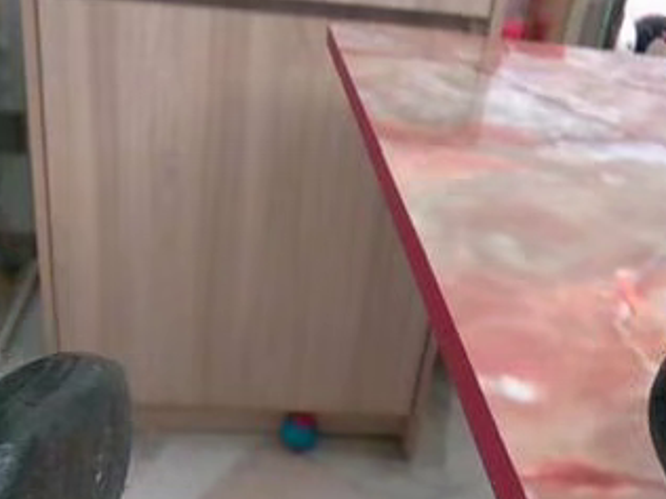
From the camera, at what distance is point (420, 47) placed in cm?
83.3

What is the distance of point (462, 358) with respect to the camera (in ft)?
1.102

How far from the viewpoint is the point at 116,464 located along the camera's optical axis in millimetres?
99

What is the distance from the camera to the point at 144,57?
3.435ft

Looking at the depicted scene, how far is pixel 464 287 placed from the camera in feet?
1.263

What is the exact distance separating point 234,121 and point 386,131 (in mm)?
534

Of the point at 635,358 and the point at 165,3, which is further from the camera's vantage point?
the point at 165,3

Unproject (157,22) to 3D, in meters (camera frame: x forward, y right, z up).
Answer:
(1.033, -0.206, 0.264)

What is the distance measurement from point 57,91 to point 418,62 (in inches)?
19.29

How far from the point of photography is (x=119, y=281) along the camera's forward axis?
3.820 feet

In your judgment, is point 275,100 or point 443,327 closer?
point 443,327

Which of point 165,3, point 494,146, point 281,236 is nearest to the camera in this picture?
point 494,146

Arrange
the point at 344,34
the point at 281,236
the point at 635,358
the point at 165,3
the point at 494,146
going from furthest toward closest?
the point at 281,236 > the point at 165,3 > the point at 344,34 > the point at 494,146 > the point at 635,358

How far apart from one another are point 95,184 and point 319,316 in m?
0.355

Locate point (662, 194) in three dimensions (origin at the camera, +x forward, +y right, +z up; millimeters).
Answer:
(537, 204, 33)

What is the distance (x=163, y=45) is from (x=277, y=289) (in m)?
0.357

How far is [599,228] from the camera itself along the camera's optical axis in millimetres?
470

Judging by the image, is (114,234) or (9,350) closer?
(114,234)

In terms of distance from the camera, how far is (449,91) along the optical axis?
2.314 feet

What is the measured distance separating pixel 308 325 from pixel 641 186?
0.739 meters

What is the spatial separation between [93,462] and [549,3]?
4.397 feet

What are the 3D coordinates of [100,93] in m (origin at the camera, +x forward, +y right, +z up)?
(1.060, -0.282, 0.187)

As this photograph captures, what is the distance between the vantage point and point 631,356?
1.129 feet
